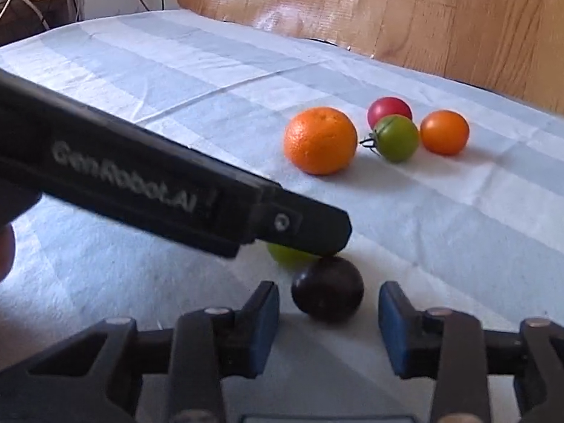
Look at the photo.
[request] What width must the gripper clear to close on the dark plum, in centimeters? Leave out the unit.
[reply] 2.3
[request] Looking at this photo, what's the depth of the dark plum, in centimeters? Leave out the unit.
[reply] 14.7
